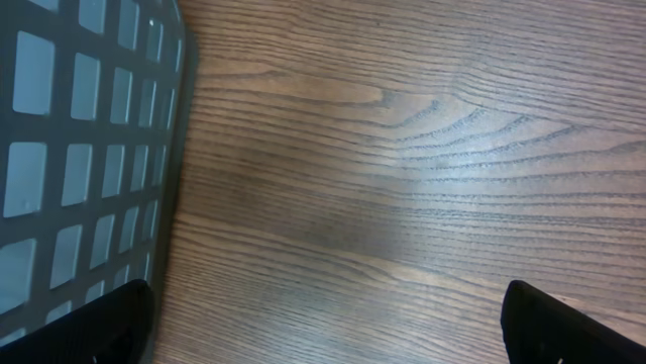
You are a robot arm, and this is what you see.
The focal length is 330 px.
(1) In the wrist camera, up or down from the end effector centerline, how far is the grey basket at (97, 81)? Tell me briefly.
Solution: Just 0.049 m up.
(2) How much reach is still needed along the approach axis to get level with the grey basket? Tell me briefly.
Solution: Close to 0.076 m.
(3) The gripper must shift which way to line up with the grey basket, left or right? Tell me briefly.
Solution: I'm going with left.
